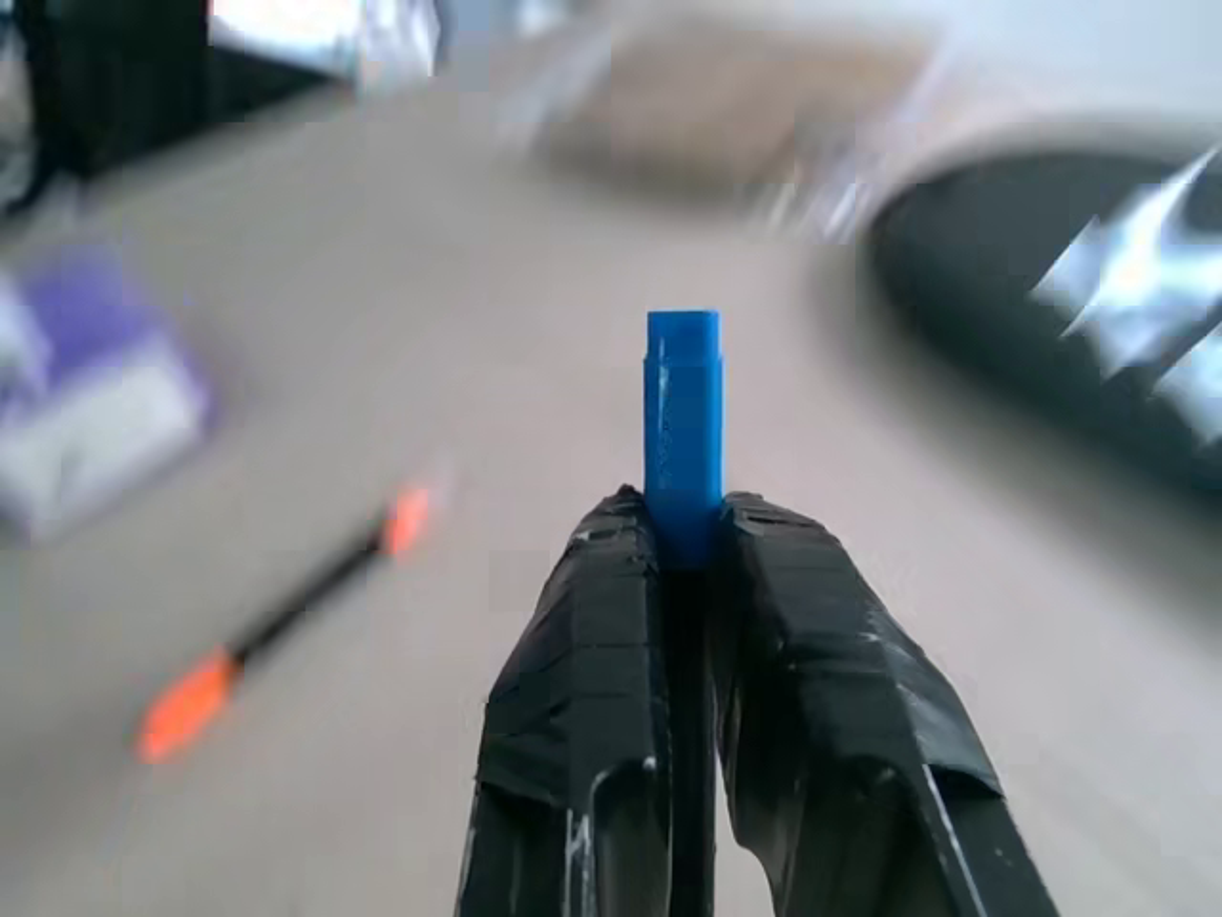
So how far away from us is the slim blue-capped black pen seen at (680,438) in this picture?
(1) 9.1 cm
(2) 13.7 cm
1
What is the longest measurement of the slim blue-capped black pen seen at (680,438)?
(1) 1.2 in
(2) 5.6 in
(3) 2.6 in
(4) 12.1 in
1
